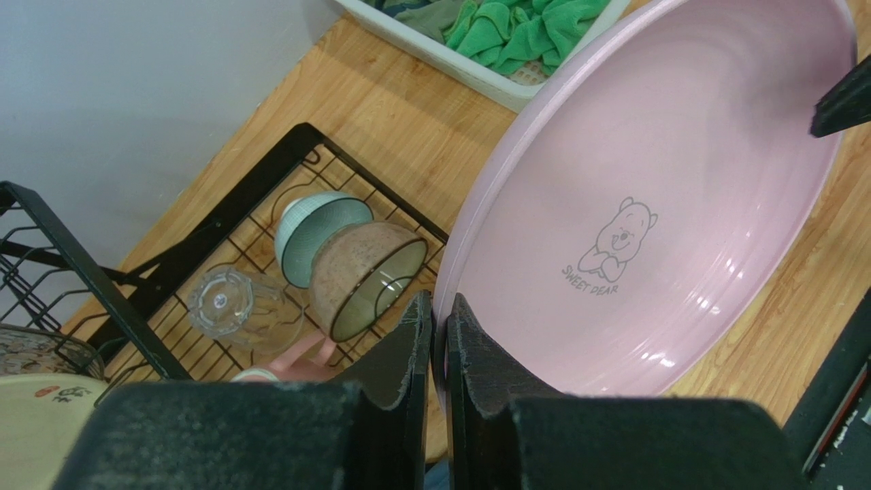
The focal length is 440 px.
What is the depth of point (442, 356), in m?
0.090
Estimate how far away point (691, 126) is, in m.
0.166
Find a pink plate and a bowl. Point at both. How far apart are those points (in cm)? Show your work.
Pink plate: at (651, 179), depth ≈ 17.4 cm
Bowl: at (322, 211), depth ≈ 42.6 cm
Difference across the image ≈ 19.9 cm
Depth difference = 42.6 - 17.4 = 25.2 cm
Total distance = sqrt(difference across the image^2 + depth difference^2) = sqrt(19.9^2 + 25.2^2) = 32.1 cm
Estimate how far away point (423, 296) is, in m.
0.134
